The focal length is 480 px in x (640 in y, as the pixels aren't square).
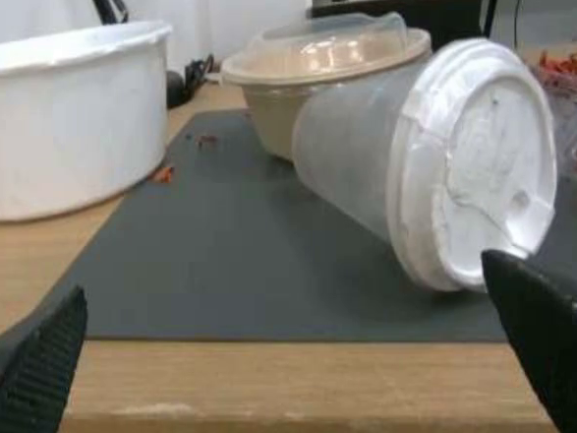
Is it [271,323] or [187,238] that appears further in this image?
[187,238]

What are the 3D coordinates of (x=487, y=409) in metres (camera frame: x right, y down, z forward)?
(0.075, 0.056, 0.188)

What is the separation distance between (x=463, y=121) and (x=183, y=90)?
0.527 meters

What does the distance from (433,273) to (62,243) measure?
260 millimetres

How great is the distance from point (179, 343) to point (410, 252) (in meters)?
0.115

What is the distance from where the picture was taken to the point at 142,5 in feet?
2.550

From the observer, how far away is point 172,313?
0.253 meters

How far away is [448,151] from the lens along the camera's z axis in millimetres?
204

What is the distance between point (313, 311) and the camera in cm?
24.6

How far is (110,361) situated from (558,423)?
0.637 feet

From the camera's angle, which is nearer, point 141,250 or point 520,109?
point 520,109

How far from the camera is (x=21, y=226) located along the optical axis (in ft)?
1.198

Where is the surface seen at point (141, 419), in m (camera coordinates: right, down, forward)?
(-0.064, 0.066, 0.200)

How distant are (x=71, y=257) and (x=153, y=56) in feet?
0.475

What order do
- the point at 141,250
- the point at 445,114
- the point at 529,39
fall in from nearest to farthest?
1. the point at 445,114
2. the point at 141,250
3. the point at 529,39

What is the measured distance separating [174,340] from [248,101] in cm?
20.2

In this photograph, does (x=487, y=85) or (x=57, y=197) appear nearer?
(x=487, y=85)

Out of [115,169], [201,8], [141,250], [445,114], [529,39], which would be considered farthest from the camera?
[529,39]

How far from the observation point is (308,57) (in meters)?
0.370

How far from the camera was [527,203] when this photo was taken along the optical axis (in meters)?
0.229

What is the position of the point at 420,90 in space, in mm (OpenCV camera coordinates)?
(54, -39, 208)

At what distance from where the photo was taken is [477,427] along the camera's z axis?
0.186 m

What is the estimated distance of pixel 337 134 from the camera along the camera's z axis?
0.888 ft
